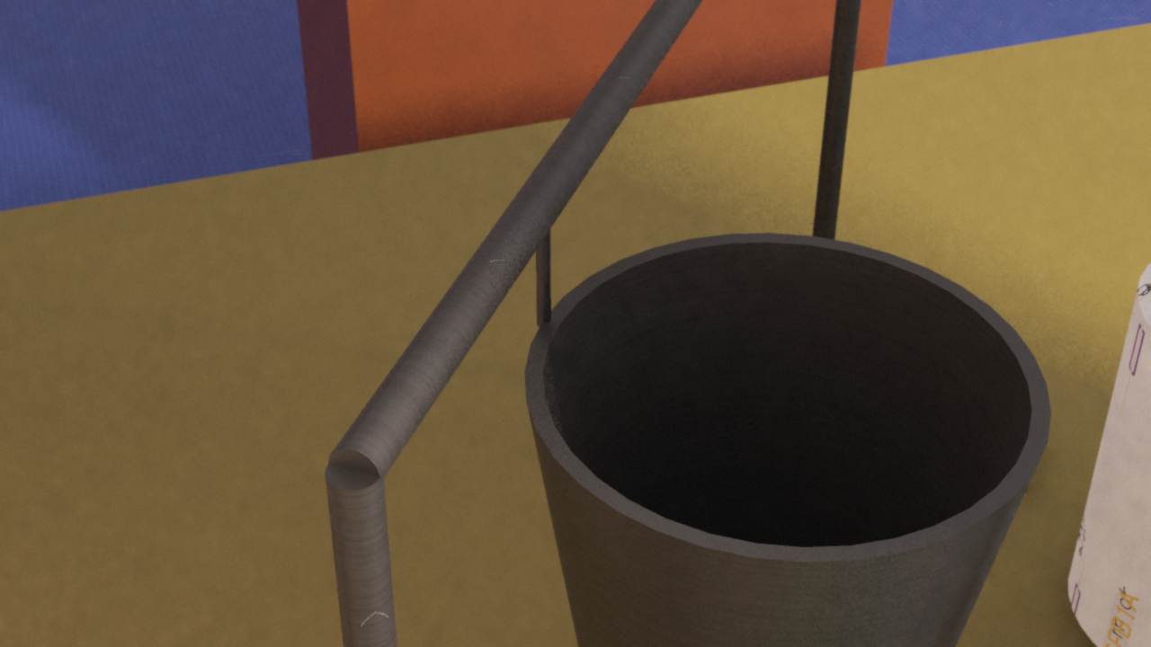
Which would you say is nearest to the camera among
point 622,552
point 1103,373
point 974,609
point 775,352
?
point 622,552

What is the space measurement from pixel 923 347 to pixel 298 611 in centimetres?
29.4

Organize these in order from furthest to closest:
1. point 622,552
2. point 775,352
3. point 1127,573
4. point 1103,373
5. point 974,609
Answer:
point 1103,373 → point 974,609 → point 1127,573 → point 775,352 → point 622,552

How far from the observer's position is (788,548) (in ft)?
0.83

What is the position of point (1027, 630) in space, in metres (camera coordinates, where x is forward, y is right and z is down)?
(0.547, 0.140, 0.095)

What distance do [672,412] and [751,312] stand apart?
0.078 ft

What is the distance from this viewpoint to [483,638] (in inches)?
21.37

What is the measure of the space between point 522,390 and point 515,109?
34.82 inches

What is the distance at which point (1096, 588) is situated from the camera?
527mm

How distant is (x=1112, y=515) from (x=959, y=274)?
204 millimetres

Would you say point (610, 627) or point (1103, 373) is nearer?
point (610, 627)

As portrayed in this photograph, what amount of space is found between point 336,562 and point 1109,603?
0.35 metres

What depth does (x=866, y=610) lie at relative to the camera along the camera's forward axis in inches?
10.31

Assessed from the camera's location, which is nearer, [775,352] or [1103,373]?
[775,352]

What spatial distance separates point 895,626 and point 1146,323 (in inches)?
9.39

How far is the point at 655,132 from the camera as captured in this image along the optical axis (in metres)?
0.79

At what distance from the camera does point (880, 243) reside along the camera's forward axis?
28.25 inches

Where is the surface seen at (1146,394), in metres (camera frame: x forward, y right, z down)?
(0.482, 0.155, 0.019)

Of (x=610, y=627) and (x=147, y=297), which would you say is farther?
(x=147, y=297)

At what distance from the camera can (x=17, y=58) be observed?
212.8 centimetres

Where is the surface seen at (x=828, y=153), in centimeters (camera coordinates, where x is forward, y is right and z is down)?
(55.9, 8.0, -5.4)

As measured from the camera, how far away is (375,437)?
0.23 metres

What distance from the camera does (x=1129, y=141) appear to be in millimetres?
783
